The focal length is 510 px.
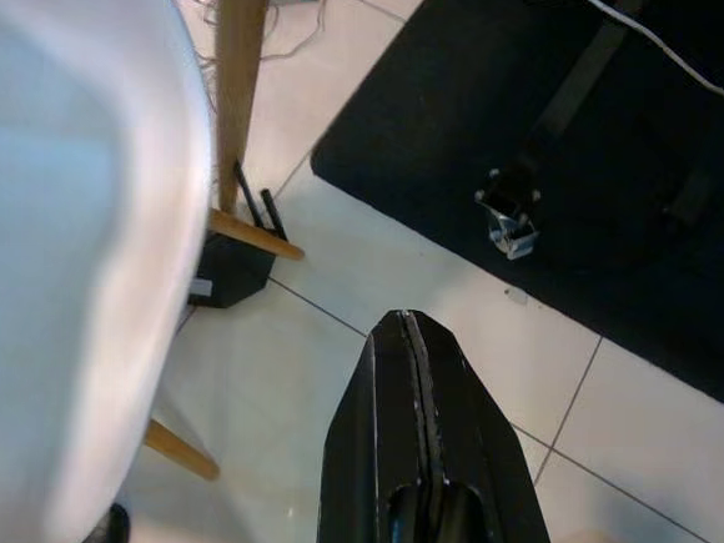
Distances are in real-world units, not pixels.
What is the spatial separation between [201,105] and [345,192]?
59.4 centimetres

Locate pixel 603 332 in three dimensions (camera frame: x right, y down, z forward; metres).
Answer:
(0.407, 0.103, 0.853)

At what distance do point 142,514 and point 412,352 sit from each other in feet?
2.836

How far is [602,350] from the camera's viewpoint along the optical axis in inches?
33.58

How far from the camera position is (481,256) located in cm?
88.1

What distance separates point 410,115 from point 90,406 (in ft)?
2.496

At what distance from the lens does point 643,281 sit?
2.832 feet

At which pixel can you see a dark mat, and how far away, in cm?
(613, 216), 88.5 cm

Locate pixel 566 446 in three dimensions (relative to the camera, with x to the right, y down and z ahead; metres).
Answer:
(0.326, 0.280, 0.813)

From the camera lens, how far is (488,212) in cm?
84.9

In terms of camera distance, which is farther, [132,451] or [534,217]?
[534,217]

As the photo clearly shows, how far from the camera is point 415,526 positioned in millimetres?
66

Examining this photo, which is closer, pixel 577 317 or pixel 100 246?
pixel 100 246

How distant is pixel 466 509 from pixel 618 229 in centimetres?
92.9

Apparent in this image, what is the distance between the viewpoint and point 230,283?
2.831 ft

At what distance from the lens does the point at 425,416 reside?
75mm

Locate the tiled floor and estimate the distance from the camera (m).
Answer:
(337, 342), 0.852 m

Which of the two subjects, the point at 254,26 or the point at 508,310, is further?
the point at 508,310

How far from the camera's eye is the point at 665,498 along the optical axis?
2.603ft
